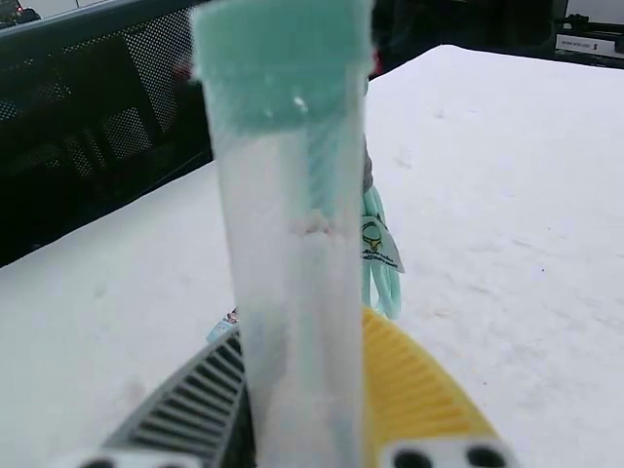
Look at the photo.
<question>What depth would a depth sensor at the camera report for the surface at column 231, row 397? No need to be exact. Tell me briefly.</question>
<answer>About 13cm from the camera.</answer>
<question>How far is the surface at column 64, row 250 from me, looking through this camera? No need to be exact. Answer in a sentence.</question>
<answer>The camera is 44cm from the surface at column 64, row 250.</answer>
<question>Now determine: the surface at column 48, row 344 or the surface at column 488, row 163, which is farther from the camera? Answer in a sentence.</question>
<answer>The surface at column 488, row 163 is the more distant one.</answer>
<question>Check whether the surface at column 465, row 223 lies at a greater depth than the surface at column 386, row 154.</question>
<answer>No</answer>
